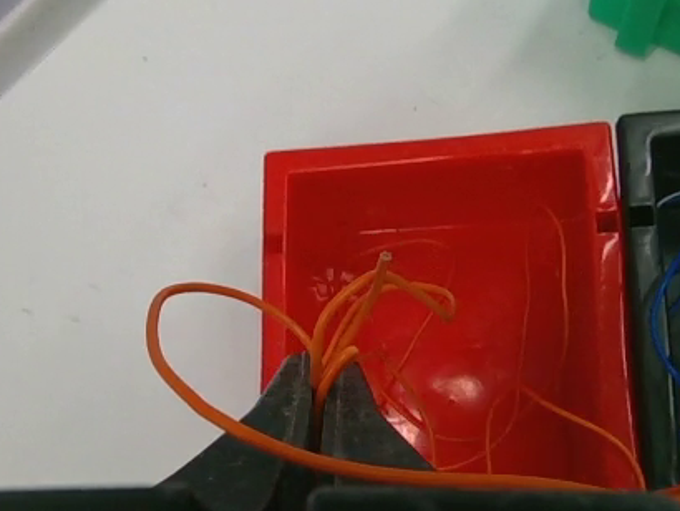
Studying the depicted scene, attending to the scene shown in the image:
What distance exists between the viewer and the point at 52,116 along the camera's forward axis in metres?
0.36

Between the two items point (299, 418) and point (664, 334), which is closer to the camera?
point (299, 418)

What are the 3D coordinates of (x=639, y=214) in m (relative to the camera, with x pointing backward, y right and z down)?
(-0.201, 0.093, -0.013)

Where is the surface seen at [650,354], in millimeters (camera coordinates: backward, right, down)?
(-189, 93, 29)

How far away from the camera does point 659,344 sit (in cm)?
18.9

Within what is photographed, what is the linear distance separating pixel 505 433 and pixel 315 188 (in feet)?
0.42

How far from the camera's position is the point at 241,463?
83mm

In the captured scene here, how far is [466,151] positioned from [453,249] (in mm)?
64

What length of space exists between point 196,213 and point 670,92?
0.23 m

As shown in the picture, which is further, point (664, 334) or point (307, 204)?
point (307, 204)

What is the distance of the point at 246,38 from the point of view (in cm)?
34.6

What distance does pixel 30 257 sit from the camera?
13.66 inches

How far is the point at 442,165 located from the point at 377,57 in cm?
12.0

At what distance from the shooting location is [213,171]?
333 mm

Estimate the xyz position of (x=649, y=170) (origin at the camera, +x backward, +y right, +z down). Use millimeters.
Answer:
(-203, 97, -27)

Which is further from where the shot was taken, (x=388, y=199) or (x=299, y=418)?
(x=388, y=199)

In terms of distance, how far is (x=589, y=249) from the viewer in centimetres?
20.9

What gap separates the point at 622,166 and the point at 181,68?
23.7cm

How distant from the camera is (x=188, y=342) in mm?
314

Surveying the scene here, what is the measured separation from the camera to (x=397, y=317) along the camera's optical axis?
0.29m

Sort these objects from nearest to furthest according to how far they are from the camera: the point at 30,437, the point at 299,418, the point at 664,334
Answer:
the point at 299,418 → the point at 664,334 → the point at 30,437

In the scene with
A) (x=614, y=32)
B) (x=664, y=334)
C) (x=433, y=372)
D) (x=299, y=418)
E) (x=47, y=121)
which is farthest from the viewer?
(x=47, y=121)

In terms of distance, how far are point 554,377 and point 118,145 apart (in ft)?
0.82
